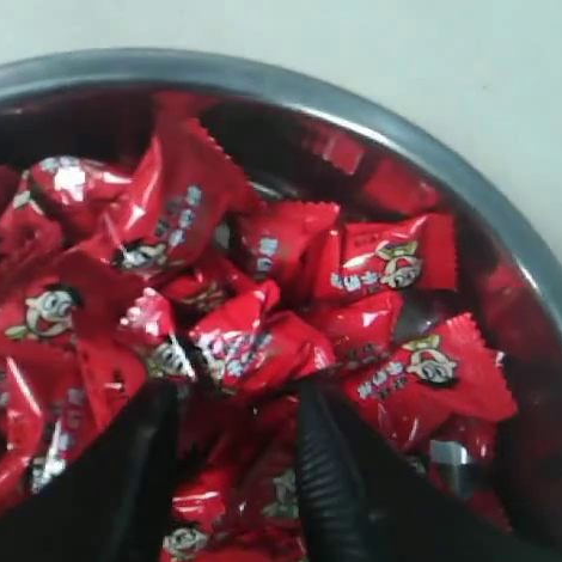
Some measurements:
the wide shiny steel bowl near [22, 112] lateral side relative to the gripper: Left
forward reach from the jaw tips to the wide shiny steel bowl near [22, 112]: 0.031 meters
